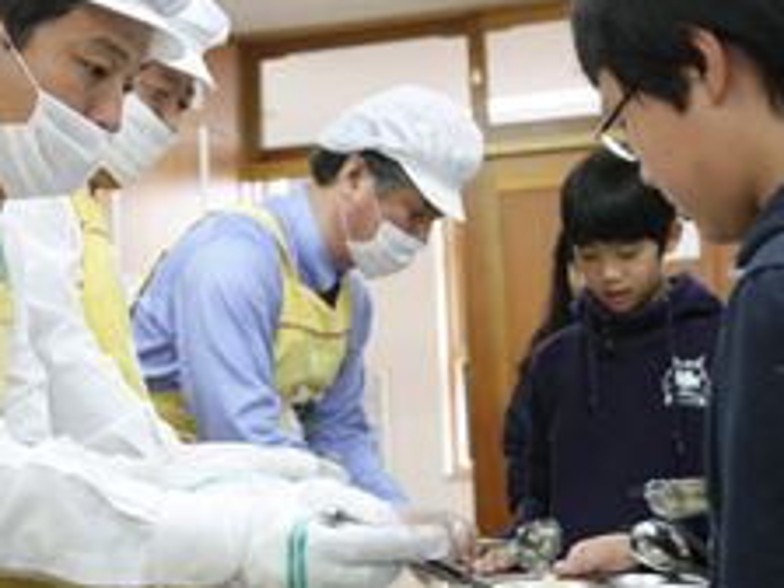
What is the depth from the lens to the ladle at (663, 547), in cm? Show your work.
Edges: (628, 535), (708, 564)
Actual span parallel to the image plane ≈ 11.6 cm
Apparent span = sqrt((708 - 628)^2 + (564 - 535)^2) = 85 px
Focal length ≈ 1430 px
Distance from the camera = focal length * actual span / apparent span = 1430 * 11.6 / 85 = 195.2 cm
